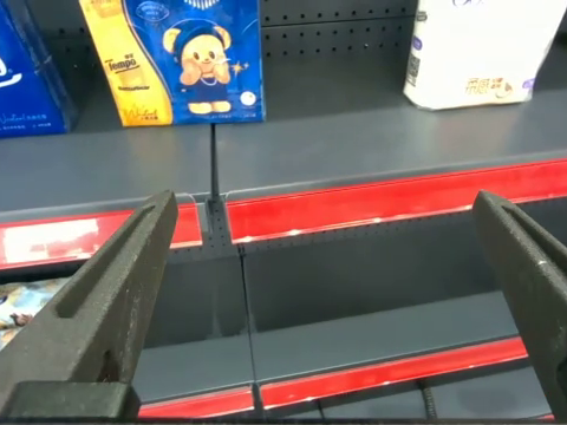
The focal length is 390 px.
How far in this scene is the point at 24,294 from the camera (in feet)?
2.205

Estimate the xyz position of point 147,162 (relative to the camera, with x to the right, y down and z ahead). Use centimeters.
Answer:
(-13.5, -5.0, 39.0)

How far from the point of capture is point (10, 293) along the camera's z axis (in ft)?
2.220

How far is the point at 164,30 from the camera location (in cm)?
37.4

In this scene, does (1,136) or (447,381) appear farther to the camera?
(447,381)

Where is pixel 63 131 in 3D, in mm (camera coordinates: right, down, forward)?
(-244, -90, 438)

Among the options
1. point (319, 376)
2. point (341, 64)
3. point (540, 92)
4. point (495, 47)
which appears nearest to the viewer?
point (495, 47)

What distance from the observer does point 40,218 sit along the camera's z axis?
33.1cm

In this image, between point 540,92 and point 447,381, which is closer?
point 540,92

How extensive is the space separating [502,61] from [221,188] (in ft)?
1.135

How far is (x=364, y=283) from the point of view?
0.774 metres

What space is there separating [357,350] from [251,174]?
0.441 meters

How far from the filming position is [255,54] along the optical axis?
39.7cm

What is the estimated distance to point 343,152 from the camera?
0.395 metres

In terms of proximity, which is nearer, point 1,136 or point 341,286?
point 1,136

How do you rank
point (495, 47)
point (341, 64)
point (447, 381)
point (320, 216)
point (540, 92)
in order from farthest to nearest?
1. point (447, 381)
2. point (341, 64)
3. point (540, 92)
4. point (495, 47)
5. point (320, 216)

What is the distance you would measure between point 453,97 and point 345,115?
0.129m

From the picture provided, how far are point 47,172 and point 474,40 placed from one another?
1.498ft

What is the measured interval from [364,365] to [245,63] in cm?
51.5

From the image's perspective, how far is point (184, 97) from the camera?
421mm

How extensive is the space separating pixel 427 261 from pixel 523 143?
0.456m

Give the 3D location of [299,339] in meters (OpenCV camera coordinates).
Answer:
(0.030, 0.229, 0.690)

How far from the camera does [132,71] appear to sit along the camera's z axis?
398mm
